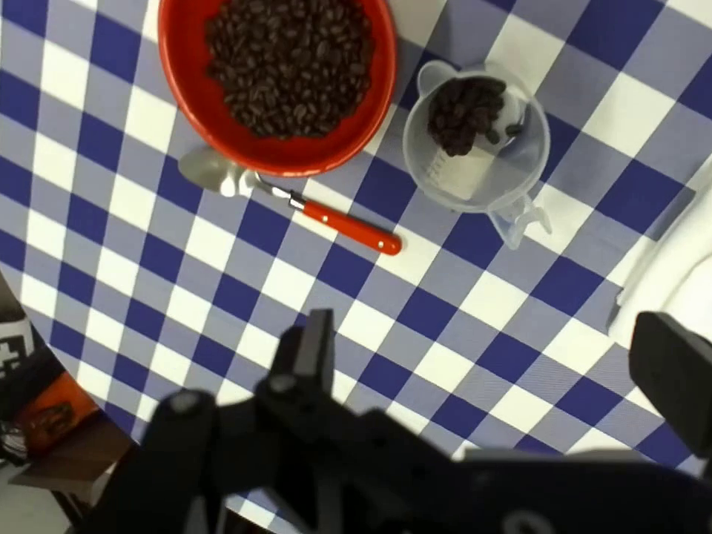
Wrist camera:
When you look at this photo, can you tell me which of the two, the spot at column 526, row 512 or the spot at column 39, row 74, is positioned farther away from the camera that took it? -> the spot at column 39, row 74
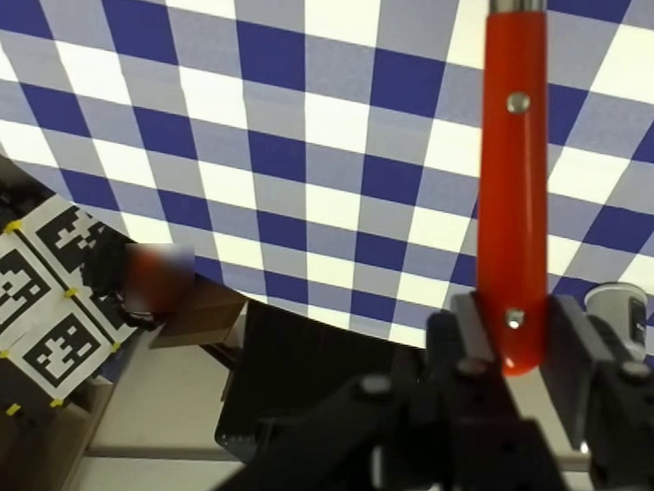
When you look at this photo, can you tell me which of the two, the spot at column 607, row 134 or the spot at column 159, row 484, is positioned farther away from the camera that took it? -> the spot at column 159, row 484
